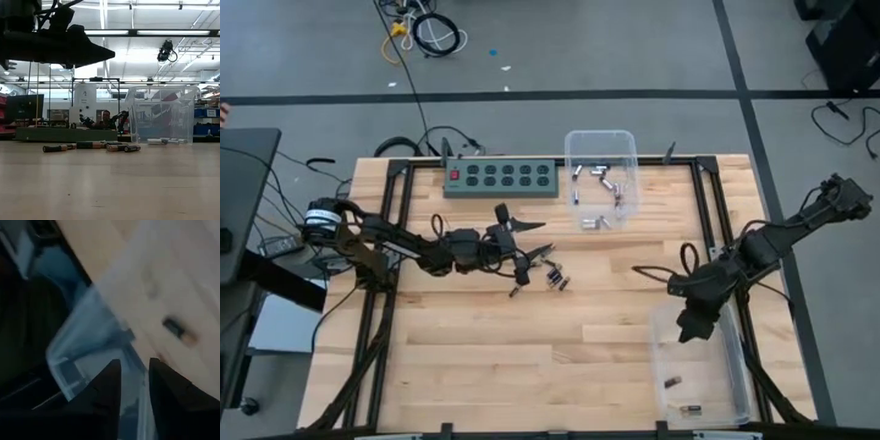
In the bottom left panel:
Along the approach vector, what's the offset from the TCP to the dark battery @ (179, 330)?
15.1 cm from the fingertips.
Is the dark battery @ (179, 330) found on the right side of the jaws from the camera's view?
Yes
